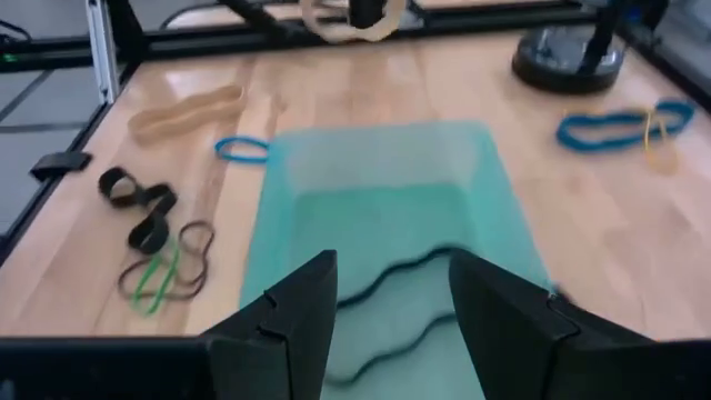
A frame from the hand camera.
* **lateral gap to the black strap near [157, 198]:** left by 8.2 inches
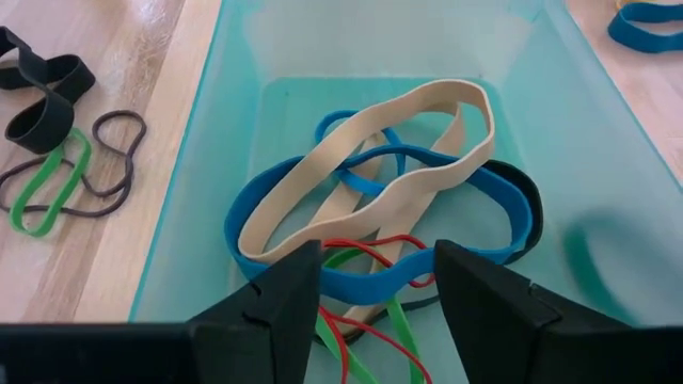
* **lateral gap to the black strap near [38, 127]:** left by 7.1 inches
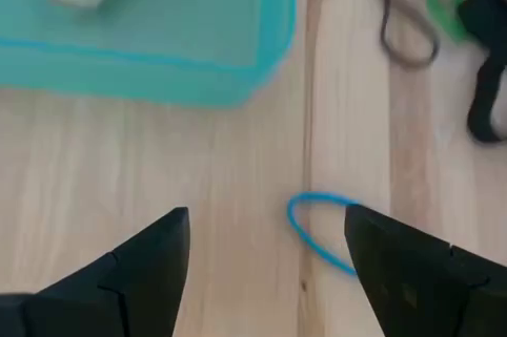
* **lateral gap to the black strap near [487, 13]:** right by 4.8 inches
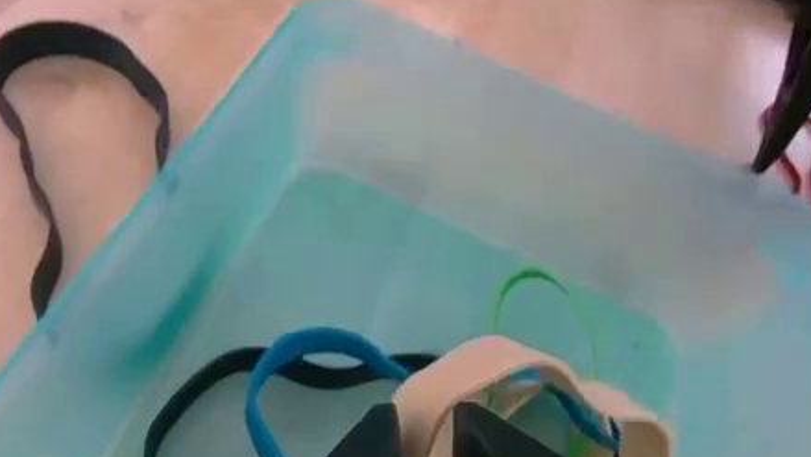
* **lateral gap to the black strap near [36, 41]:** left by 5.5 inches
